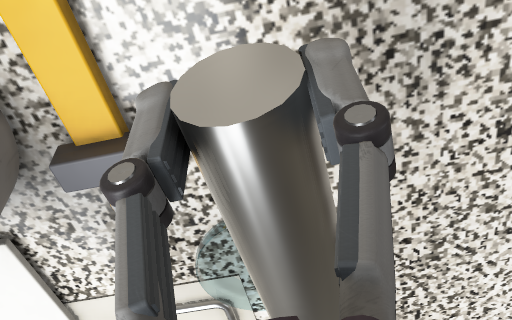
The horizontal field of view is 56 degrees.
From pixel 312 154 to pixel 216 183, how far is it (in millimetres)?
27

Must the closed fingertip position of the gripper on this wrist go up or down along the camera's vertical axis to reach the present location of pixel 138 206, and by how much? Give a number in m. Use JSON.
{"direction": "down", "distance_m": 0.022}

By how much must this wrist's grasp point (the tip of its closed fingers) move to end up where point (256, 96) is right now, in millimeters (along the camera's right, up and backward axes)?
(3, 3, 13)

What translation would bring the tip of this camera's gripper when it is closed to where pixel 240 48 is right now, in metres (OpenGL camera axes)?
(-0.002, 0.019, -0.005)

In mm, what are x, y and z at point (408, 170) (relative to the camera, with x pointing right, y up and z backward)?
(110, -8, -346)

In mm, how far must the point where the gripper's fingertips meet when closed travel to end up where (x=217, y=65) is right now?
16

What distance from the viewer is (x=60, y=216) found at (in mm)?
361

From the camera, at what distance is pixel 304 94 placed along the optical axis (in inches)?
4.67

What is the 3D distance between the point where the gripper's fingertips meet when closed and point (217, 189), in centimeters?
2.2

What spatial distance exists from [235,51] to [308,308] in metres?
0.09

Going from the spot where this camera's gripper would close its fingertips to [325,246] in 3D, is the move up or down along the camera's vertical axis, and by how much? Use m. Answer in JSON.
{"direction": "down", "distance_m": 0.040}

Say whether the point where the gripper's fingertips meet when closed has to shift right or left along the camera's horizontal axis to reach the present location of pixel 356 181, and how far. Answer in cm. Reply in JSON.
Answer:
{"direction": "right", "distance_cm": 2.1}

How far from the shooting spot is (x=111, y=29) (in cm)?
26.8

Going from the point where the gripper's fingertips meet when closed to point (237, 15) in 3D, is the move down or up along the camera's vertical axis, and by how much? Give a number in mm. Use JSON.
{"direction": "up", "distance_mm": 68}

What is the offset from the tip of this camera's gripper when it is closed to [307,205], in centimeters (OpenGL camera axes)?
(1.7, -2.5, -0.6)

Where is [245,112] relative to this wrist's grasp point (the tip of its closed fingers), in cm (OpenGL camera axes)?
(0.0, -0.1, 1.7)

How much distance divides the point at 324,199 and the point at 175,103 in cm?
5.2

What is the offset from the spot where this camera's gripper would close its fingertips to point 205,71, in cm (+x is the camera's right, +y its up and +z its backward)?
(-1.1, 1.2, -0.1)

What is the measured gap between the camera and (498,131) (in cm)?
32.6

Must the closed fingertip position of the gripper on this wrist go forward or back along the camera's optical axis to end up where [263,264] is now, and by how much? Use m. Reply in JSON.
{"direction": "forward", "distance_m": 0.021}
